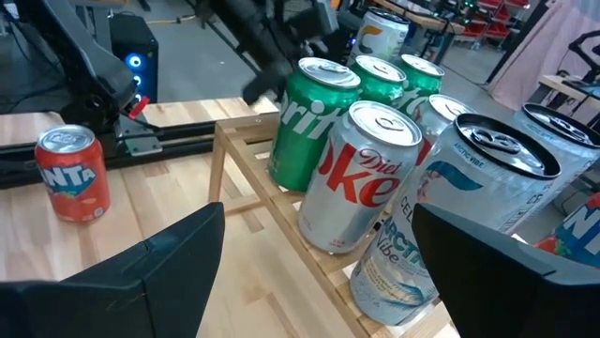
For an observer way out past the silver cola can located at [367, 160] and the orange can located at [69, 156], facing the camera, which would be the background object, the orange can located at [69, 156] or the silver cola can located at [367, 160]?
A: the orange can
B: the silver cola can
B
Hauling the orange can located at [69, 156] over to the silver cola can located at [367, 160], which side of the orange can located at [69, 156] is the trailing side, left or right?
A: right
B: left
B
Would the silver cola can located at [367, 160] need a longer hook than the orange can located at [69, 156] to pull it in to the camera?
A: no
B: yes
A
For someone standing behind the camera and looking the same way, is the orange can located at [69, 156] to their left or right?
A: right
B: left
B
